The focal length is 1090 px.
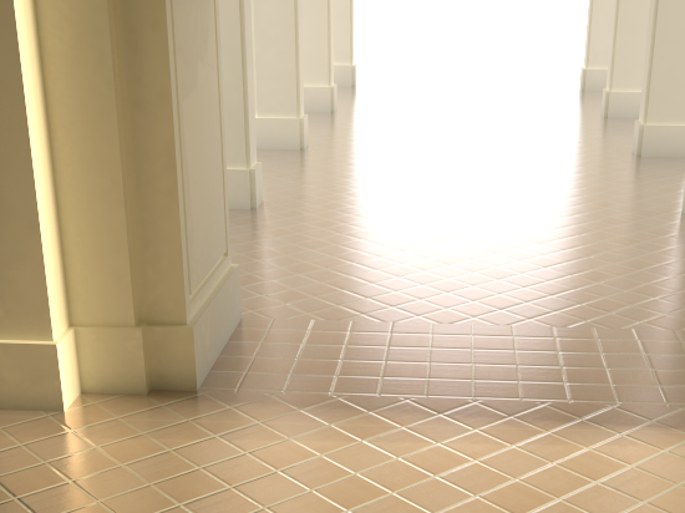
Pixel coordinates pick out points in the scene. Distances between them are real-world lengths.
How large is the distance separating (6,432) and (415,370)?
260 centimetres

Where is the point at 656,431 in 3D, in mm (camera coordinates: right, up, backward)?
(1836, -1014, -6226)

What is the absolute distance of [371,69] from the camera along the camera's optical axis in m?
26.6

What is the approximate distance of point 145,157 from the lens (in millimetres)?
6591

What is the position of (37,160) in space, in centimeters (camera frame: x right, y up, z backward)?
(-170, 52, -633)

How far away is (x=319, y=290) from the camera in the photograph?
355 inches

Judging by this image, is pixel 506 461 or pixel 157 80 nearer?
pixel 506 461

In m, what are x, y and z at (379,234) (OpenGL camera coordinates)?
(0.36, 0.20, -10.87)

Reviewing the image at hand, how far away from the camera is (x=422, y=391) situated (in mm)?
6854

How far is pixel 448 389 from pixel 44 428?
8.13 feet

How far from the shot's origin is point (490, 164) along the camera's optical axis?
14.5m

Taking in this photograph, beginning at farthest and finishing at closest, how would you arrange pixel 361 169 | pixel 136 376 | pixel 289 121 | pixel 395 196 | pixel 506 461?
pixel 289 121
pixel 361 169
pixel 395 196
pixel 136 376
pixel 506 461

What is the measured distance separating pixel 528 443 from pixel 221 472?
5.70 feet

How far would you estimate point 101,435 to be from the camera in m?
6.24

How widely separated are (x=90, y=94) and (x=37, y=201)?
0.68m

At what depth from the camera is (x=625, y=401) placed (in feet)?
21.9

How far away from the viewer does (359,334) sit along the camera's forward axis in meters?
7.95

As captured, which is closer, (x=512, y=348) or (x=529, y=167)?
(x=512, y=348)

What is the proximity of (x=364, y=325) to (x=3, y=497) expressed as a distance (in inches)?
131

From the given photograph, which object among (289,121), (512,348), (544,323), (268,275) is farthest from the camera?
(289,121)

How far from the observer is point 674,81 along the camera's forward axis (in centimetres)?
1492

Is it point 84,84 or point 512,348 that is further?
point 512,348

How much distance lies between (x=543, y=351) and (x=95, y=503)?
136 inches
